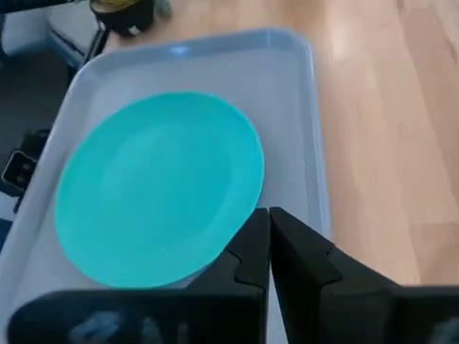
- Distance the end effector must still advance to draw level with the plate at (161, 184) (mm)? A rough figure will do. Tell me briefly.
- About 248 mm.
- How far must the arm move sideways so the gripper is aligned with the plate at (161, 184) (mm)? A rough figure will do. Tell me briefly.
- Best guess: 110 mm left.
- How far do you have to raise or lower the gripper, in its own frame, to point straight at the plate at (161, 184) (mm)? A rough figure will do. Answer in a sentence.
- You'd move 90 mm down.
